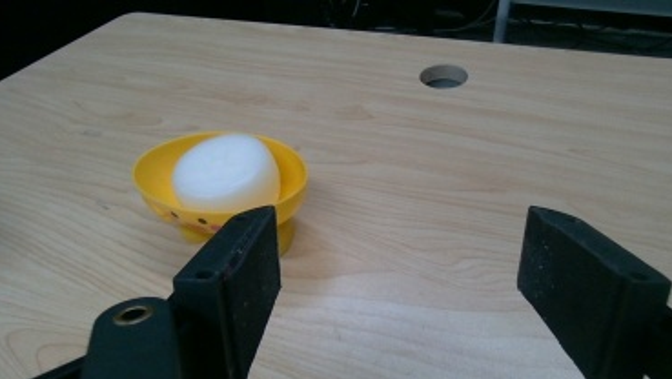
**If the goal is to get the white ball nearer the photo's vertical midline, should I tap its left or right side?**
left

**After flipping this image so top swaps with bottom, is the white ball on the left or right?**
left

